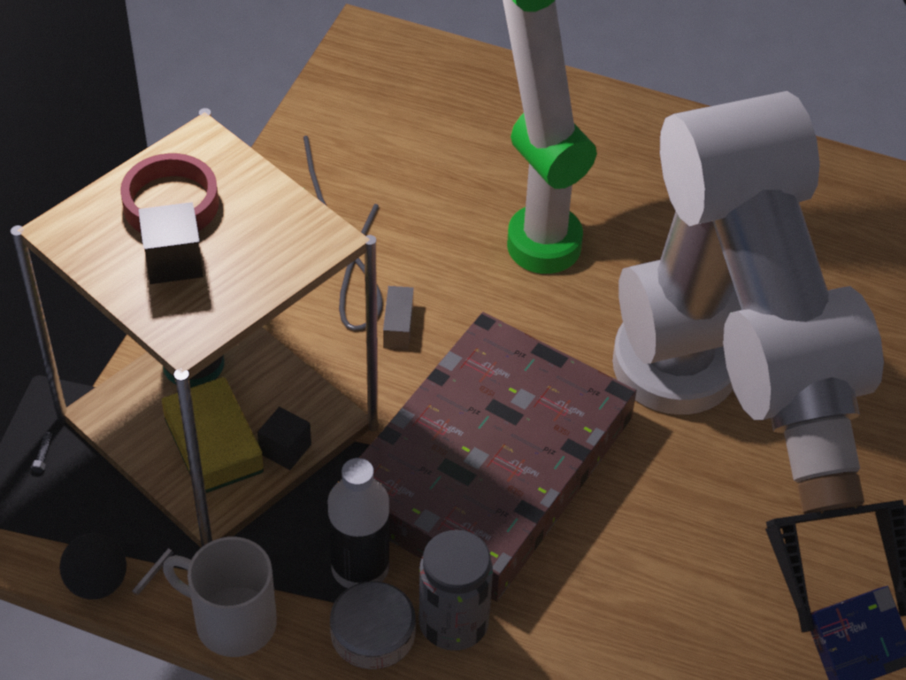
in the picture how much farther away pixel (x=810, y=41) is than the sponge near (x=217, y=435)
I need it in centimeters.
Something like 162 cm.
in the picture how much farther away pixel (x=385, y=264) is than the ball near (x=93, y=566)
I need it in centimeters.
Something like 34 cm.
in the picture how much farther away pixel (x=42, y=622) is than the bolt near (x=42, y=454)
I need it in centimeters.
Something like 73 cm.
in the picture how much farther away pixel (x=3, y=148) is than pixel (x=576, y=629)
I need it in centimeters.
Something like 56 cm.
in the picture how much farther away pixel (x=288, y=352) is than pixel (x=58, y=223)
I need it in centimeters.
Something like 28 cm.
